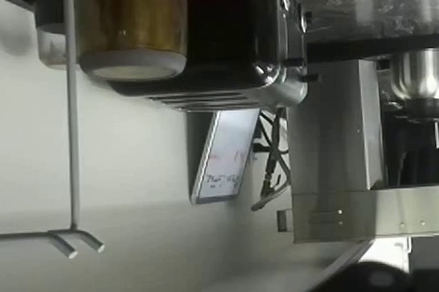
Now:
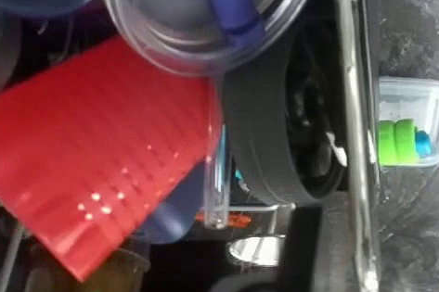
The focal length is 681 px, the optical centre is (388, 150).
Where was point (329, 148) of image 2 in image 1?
out of view
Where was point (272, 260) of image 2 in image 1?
out of view
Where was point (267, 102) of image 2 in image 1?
out of view
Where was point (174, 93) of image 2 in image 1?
out of view
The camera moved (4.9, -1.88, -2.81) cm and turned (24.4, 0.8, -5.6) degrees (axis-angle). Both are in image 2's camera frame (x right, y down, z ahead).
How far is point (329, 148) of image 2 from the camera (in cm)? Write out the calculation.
In image 1: out of view, so can't triangulate
Depth ≈ 27.5 cm
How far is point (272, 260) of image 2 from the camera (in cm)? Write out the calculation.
In image 1: out of view, so can't triangulate
Depth ≈ 78.0 cm
